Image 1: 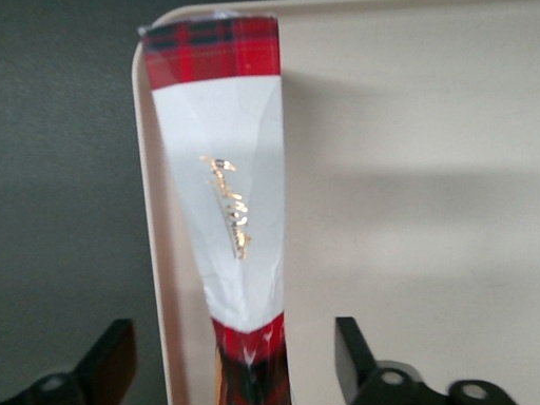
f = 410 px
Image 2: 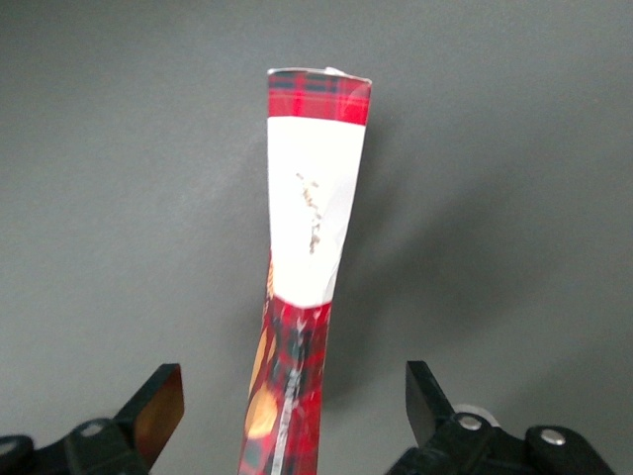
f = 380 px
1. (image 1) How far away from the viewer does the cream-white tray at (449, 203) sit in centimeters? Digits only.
23.4
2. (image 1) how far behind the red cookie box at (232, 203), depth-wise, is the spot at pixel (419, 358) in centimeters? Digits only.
12.9
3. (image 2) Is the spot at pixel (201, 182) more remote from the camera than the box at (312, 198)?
yes
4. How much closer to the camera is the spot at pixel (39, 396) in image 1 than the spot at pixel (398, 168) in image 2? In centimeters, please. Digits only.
15.0
